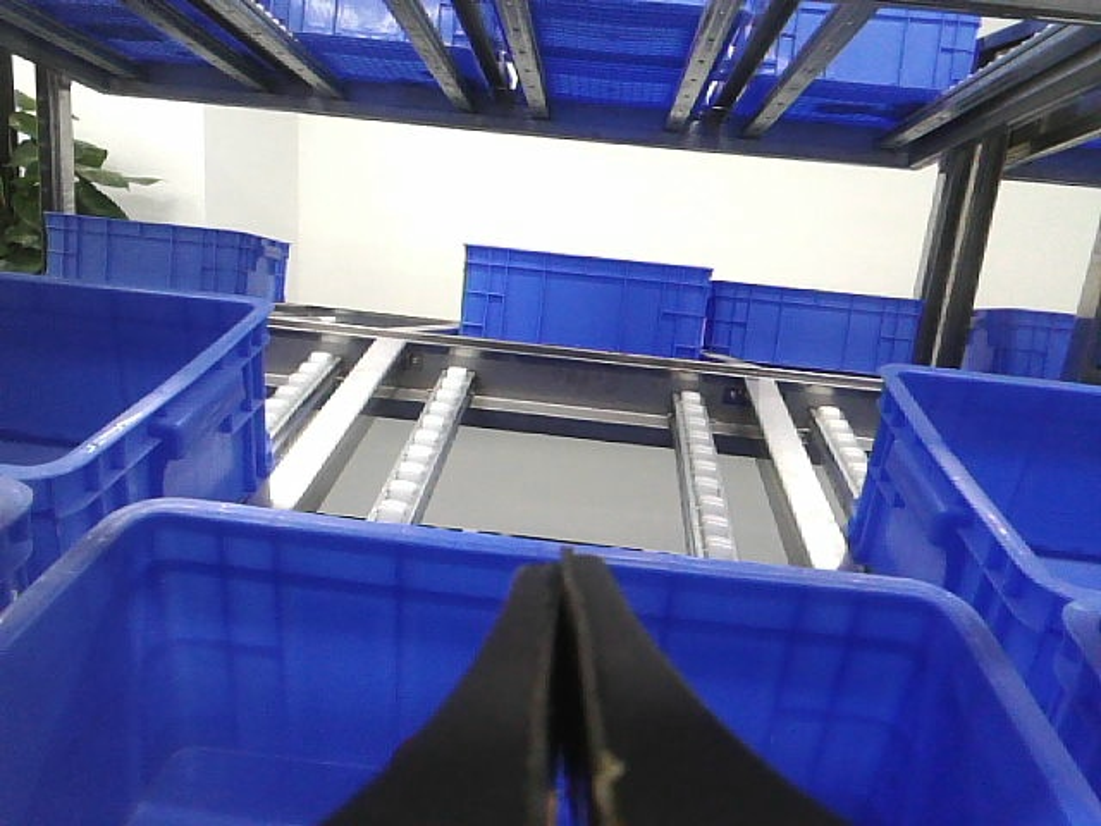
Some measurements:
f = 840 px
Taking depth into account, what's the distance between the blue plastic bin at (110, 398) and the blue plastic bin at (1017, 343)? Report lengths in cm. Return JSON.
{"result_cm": 162}
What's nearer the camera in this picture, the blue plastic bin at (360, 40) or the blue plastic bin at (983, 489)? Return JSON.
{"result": "blue plastic bin at (983, 489)"}
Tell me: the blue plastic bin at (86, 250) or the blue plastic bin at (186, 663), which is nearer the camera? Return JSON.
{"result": "blue plastic bin at (186, 663)"}
